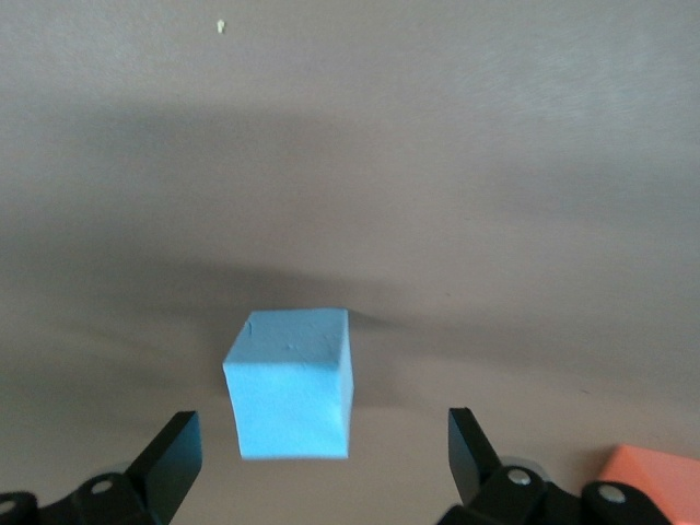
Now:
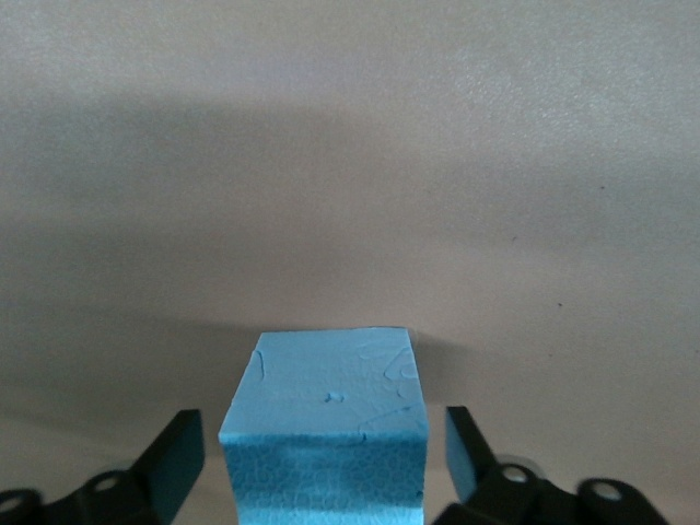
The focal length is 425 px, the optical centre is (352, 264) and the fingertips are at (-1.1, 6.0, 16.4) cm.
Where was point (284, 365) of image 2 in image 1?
[264, 330]
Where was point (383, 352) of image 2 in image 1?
[326, 323]
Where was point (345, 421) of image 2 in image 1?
[294, 359]
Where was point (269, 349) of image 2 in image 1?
[256, 321]
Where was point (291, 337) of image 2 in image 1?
[271, 314]
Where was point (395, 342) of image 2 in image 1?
[335, 317]
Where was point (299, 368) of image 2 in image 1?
[272, 331]
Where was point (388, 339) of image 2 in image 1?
[332, 315]
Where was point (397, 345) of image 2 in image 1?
[336, 318]
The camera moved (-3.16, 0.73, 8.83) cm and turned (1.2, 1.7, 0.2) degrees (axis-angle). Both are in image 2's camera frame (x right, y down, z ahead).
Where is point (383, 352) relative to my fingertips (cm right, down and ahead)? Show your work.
Same point in image 1: (326, 323)
Lens distortion: small
Corrected for the turn = (326, 323) rotated by (-1.2, -1.7, -0.2) degrees = (313, 332)
Disparity in x = 313 - 383 = -70 px
Pixels from centre = 313 - 352 = -39 px
Depth = (focal length * move right - pixels from centre * move ahead) / disparity = (425 * (-3.16) - (-39) * 8.83) / (-70) = (-1343 - (-344.37)) / (-70) = -998.63 / (-70) = 14.3 cm
Right of the camera = (x - centre x) * depth / focal length = (383 - 352) * 14.3 / 425 = 1.0 cm
Down from the camera = (y - centre y) * depth / focal length = (352 - 264) * 14.3 / 425 = 3.0 cm
Offset = (right, down, depth) - fingertips = (1.0, 3.0, 14.3) - (-1.1, 6.0, 16.4) = (2.1, -3.0, -2.1) cm
Would closing now pinch that exact spot? no
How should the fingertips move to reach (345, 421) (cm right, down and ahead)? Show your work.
Same point in image 1: (294, 359)
Lens distortion: small
Corrected for the turn = (294, 359) rotated by (-1.2, -1.7, -0.2) degrees = (281, 369)
Disparity in x = 281 - 345 = -64 px
Pixels from centre = 281 - 352 = -71 px
Depth = (focal length * move right - pixels from centre * move ahead) / disparity = (425 * (-3.16) - (-71) * 8.83) / (-64) = (-1343 - (-626.93)) / (-64) = -716.07 / (-64) = 11.2 cm
Right of the camera = (x - centre x) * depth / focal length = (345 - 352) * 11.2 / 425 = -0.2 cm
Down from the camera = (y - centre y) * depth / focal length = (421 - 264) * 11.2 / 425 = 4.1 cm
Offset = (right, down, depth) - fingertips = (-0.2, 4.1, 11.2) - (-1.1, 6.0, 16.4) = (0.9, -1.9, -5.2) cm
Would closing now pinch that exact spot? no
